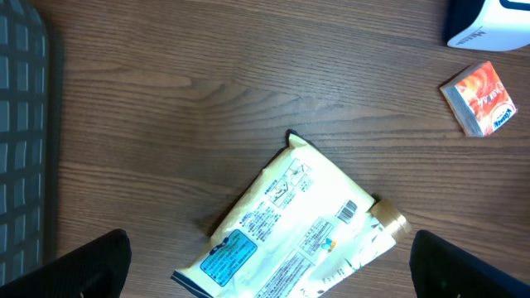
Q: Going 9.4 cm along the direction the fingers point: short of the packet located at (x=302, y=231) still?
1: Yes
2: No
A: 1
Q: Which way, and how far, should the hand shift sideways to be centered on the packet located at (x=302, y=231)?
1: 4.2 cm to the right
2: 4.2 cm to the left
A: 1
